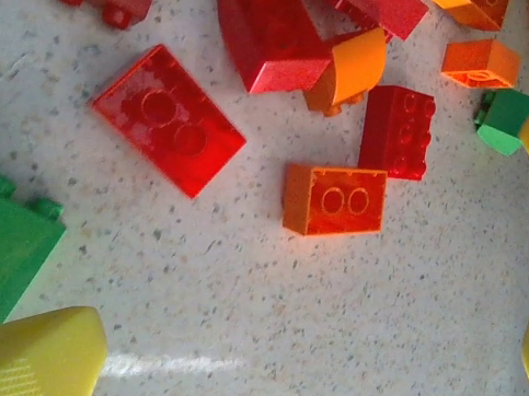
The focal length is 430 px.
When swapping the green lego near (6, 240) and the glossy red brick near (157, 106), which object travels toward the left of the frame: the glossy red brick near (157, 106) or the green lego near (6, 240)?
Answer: the glossy red brick
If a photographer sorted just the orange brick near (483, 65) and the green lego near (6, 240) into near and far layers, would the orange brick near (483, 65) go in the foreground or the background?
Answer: the background
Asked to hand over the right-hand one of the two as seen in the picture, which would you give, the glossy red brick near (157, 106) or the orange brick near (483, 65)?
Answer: the orange brick
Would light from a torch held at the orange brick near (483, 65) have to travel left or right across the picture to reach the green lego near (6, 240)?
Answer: left
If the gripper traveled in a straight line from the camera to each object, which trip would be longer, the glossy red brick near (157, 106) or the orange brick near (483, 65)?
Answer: the orange brick
